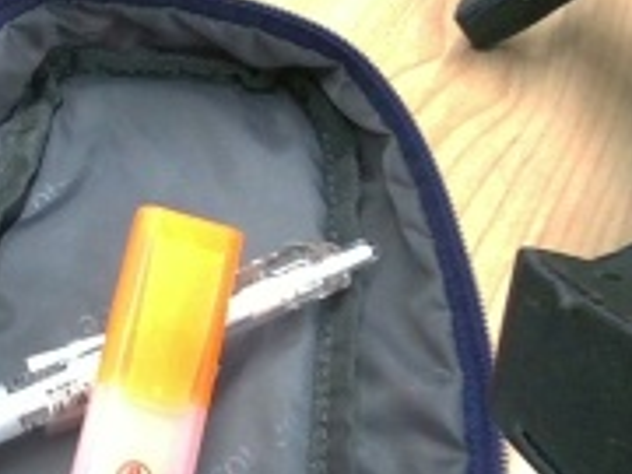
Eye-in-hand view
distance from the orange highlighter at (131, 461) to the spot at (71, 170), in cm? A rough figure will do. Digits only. 9
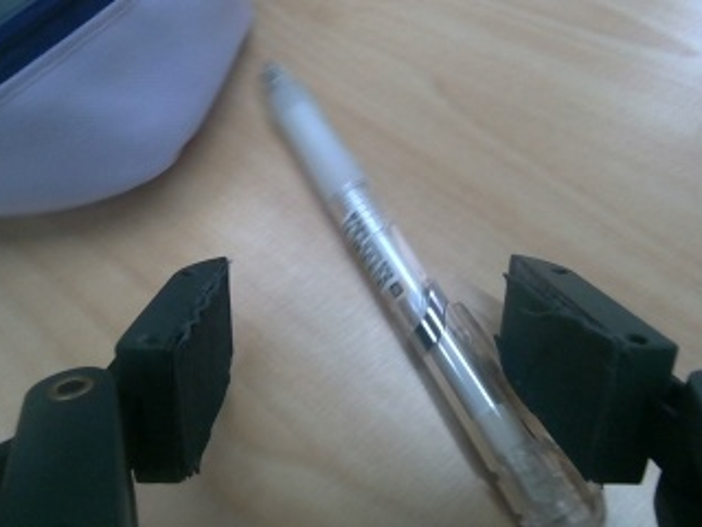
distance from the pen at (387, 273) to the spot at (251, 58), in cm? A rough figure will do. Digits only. 9
